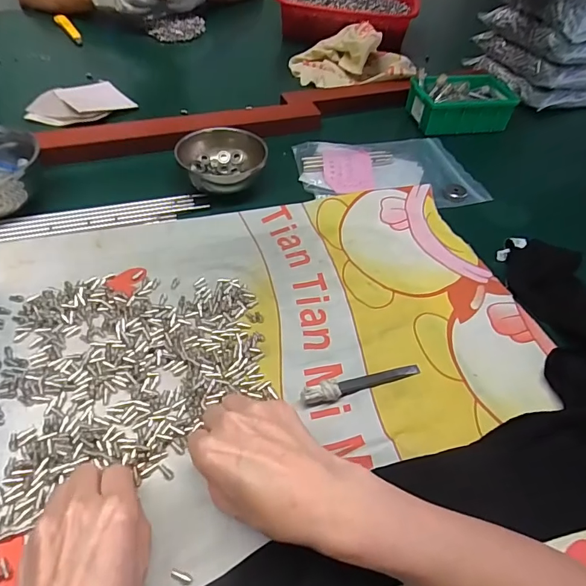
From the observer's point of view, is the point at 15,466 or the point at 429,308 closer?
the point at 15,466

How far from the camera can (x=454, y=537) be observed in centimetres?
24.1

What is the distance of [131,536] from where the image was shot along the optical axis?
23.8cm

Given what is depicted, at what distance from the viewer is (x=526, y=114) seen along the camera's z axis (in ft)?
2.394

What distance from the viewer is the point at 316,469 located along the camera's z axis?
0.810 feet

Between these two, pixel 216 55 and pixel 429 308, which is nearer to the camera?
pixel 429 308

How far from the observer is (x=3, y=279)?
0.426 m

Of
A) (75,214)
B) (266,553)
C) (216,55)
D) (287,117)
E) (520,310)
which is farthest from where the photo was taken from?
(216,55)

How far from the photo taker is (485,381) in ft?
1.230

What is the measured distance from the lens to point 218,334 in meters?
0.398

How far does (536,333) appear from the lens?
0.416 metres

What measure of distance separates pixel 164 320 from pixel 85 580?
0.223 metres

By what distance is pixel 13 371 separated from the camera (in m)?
0.363

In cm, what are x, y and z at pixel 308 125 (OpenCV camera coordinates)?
(2.2, -24.3, 63.7)

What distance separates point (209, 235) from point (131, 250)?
0.274ft

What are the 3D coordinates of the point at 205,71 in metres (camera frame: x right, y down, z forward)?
(-0.191, -0.483, 0.956)

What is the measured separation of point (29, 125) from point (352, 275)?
520mm

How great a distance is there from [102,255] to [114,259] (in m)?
0.012

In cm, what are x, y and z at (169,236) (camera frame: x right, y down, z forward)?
(-13.5, -6.2, 48.1)

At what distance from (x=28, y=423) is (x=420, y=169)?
0.530 m

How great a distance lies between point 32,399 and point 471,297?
1.339 feet

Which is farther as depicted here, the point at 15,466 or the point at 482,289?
the point at 482,289

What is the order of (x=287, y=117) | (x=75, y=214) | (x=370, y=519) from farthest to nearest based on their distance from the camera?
(x=287, y=117) → (x=75, y=214) → (x=370, y=519)
